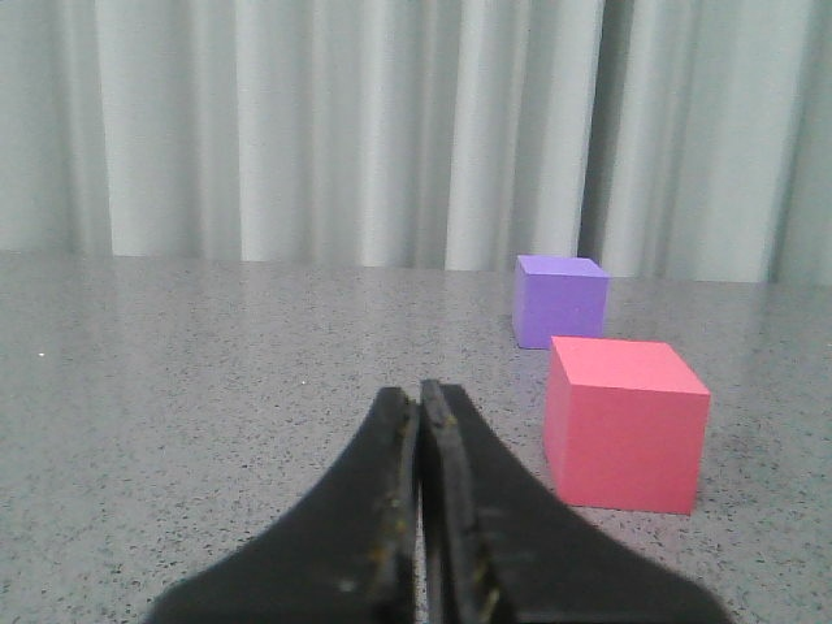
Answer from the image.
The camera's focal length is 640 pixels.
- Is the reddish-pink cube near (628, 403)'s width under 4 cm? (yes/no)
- No
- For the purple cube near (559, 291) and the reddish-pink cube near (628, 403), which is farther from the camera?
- The purple cube
